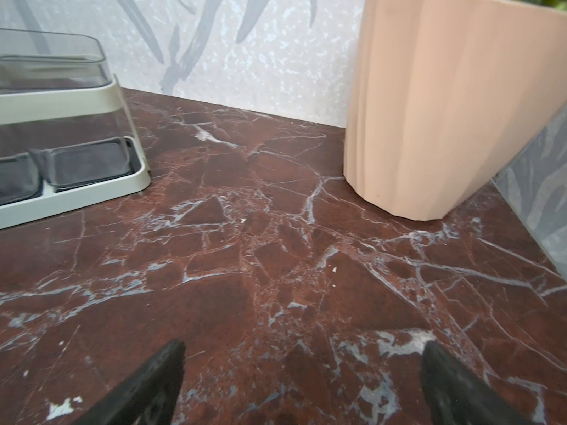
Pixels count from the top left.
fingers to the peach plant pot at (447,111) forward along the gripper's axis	13 centimetres
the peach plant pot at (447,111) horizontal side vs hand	Right
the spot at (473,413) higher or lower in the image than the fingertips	Lower
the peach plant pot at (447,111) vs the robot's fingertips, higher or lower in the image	Higher
